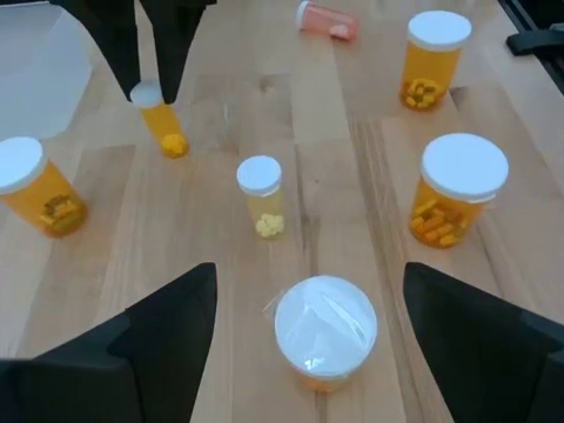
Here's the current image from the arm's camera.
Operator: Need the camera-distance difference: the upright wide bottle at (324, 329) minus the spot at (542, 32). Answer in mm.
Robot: Roughly -198 mm.
